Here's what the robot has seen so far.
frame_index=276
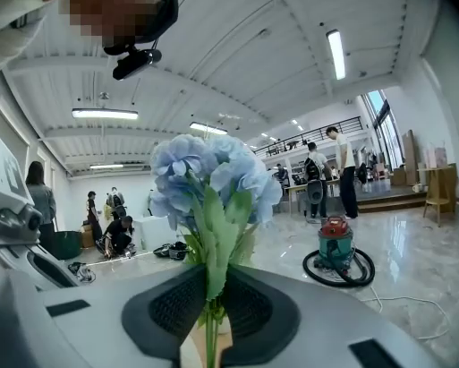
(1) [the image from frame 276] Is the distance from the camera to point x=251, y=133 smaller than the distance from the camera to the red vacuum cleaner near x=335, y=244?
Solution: No.
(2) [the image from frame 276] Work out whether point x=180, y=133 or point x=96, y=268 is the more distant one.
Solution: point x=180, y=133
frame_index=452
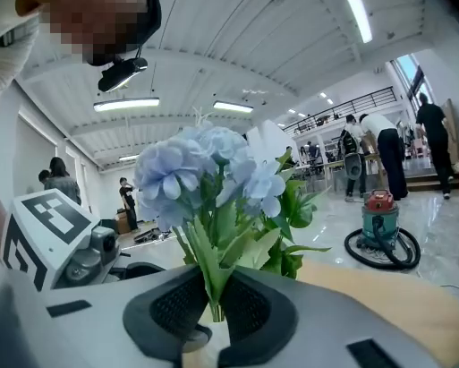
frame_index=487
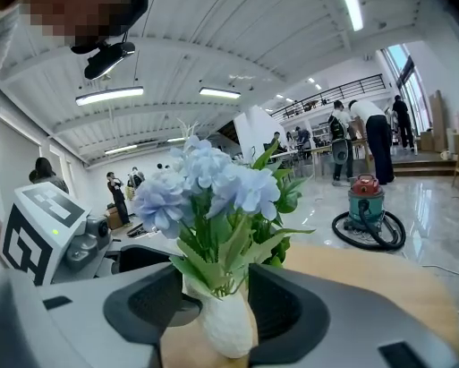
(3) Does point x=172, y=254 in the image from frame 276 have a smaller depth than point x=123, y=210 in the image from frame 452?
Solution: Yes.
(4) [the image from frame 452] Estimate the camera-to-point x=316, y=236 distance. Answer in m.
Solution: 1.37
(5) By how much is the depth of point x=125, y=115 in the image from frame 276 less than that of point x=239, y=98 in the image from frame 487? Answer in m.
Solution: 2.18
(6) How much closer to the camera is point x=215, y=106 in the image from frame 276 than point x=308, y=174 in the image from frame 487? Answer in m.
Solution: 0.68
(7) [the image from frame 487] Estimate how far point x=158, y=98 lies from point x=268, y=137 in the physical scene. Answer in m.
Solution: 4.10
